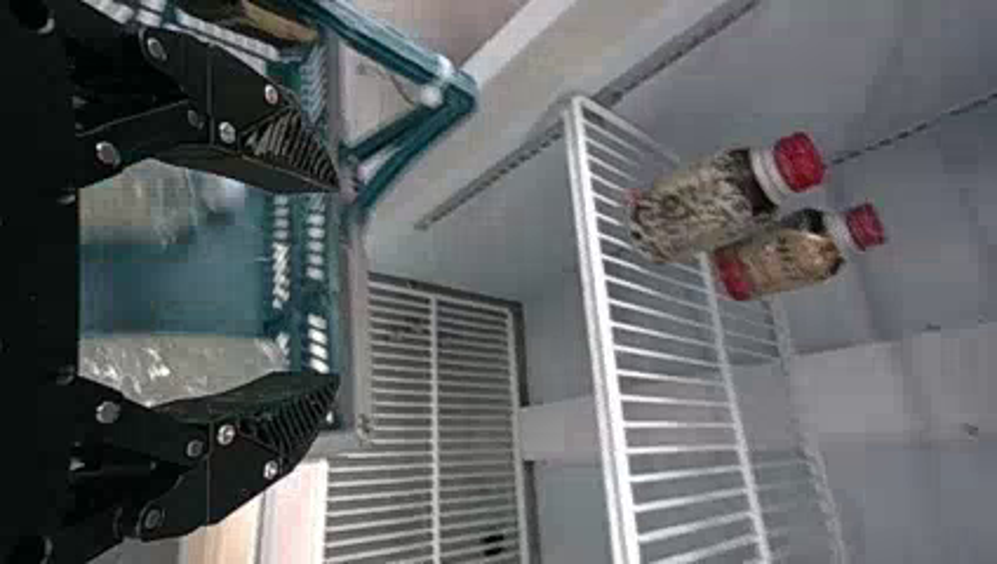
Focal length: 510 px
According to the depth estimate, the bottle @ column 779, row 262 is 433 mm from the camera.
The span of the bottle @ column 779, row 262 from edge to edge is 59 mm.
